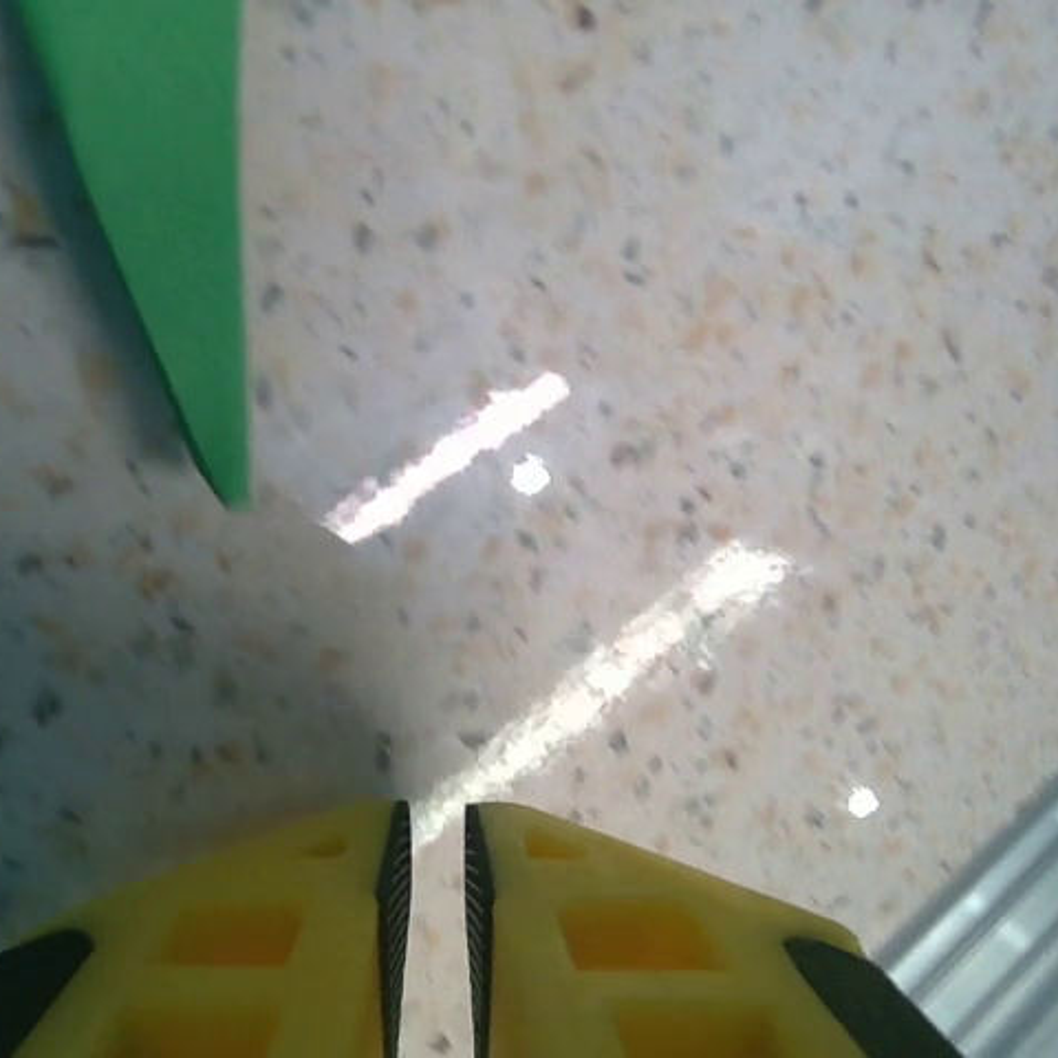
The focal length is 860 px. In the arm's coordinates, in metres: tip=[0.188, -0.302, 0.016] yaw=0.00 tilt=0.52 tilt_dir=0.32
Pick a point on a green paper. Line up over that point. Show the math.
Green paper: pixel (144, 71)
Spot straight below the gripper: (408, 808)
Offset right in the picture ≈ -0.023 m
Offset up in the picture ≈ 0.074 m
Picture right, in the arm's axes = (cos(yaw), sin(yaw)) = (cos(0.00), sin(0.00)) = (1.000, 0.000)
Picture up, in the arm's axes = (-sin(yaw), cos(yaw)) = (0.000, 1.000)
Move = offset right × picture right + offset up × picture up = -0.023 × (1.000, 0.000) + 0.074 × (0.000, 1.000) = (-0.023, 0.074) m
Target = tip + move = (0.188, -0.302) + (-0.023, 0.074) = (0.165, -0.228) m
Distance to move = √((-0.023)² + 0.074²) = 0.077 m
Lined up to begin with (within 0.02 m)? 0.077 ≥ 0.02, so no
